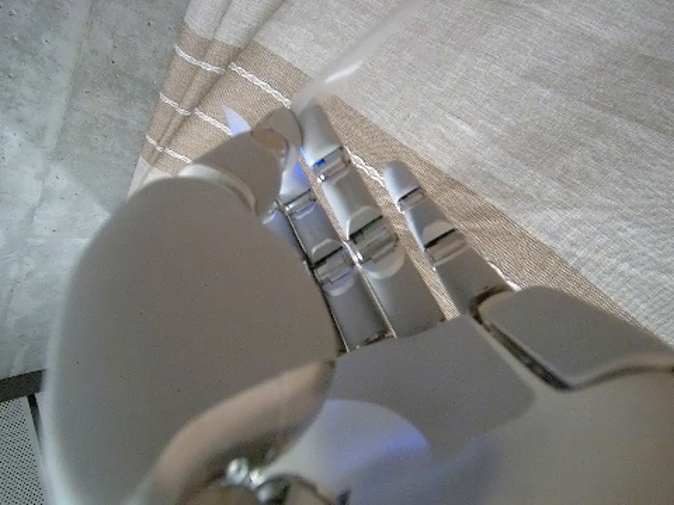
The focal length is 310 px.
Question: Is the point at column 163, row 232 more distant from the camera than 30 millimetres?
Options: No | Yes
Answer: Yes

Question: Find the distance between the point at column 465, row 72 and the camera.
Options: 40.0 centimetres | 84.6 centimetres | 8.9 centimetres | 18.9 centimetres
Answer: 40.0 centimetres

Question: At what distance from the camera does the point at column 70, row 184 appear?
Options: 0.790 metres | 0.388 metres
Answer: 0.790 metres

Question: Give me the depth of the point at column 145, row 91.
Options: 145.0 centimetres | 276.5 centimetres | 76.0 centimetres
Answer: 76.0 centimetres

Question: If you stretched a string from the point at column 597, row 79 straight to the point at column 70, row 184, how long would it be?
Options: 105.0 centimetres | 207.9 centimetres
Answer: 105.0 centimetres

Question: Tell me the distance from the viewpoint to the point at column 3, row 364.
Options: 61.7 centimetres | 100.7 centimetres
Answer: 100.7 centimetres

